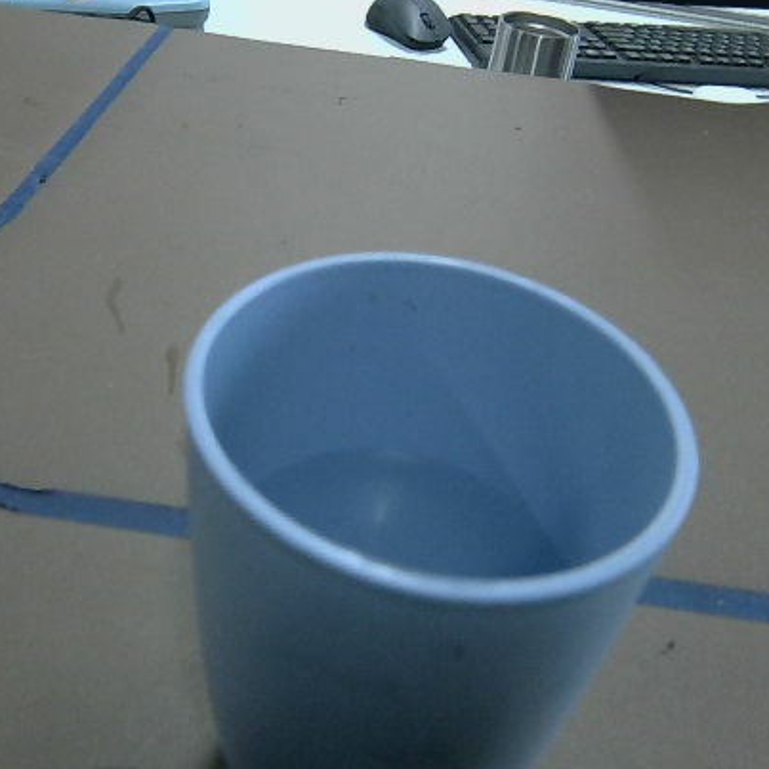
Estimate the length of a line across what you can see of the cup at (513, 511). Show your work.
Physical size ≈ 7.0 cm
Endpoints: (191, 511), (687, 511)
Size in the image = 687 − 191 = 496 px
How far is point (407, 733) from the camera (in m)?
0.12
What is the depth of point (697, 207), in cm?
44.6
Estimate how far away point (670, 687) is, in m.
0.22
